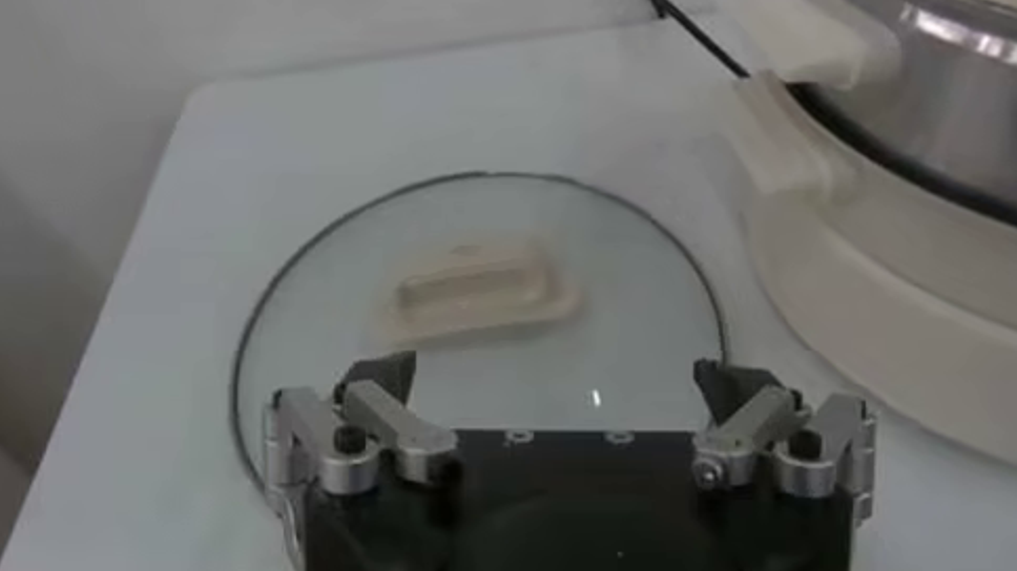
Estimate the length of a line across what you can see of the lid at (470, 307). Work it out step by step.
True size ≈ 27.9 cm
Opposite edges: (253, 319), (711, 294)
Size in the image = √((711 − 253)² + (319 − 294)²) = 459 px
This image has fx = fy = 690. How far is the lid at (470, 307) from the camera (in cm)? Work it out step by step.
Distance = focal length × true size / size in the image = 690 × 27.9 / 459 = 41.9 cm
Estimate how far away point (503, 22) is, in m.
0.640
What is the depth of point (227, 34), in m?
0.598
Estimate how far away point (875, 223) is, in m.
0.310
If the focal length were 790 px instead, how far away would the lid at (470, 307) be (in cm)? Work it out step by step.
Distance = focal length × true size / size in the image = 790 × 27.9 / 459 = 48.0 cm
